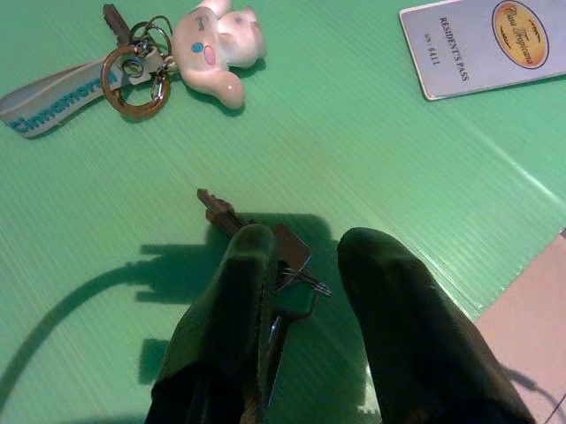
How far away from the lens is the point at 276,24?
0.179 metres

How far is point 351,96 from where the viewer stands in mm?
165

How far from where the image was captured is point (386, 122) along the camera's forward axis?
16.1 cm

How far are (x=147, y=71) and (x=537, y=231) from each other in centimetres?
17.9

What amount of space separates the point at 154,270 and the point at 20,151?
0.089m

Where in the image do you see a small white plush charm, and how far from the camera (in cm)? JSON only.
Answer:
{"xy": [216, 40], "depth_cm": 14.7}

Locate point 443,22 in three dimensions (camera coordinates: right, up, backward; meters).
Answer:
(0.075, 0.091, -0.171)

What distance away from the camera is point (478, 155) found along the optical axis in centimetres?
15.5

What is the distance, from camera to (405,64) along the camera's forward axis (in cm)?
16.9

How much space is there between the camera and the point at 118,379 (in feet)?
0.457

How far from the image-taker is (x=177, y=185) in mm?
157

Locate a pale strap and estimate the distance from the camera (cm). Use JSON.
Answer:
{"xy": [49, 110], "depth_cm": 15.6}

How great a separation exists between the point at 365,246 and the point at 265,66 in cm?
11.6

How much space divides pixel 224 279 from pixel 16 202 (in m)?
0.139

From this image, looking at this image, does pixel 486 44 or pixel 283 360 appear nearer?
pixel 283 360

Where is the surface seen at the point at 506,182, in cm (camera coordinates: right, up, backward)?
(9.3, 1.2, -15.2)

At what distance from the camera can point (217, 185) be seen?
6.13 inches

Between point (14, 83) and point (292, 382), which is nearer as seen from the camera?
point (292, 382)
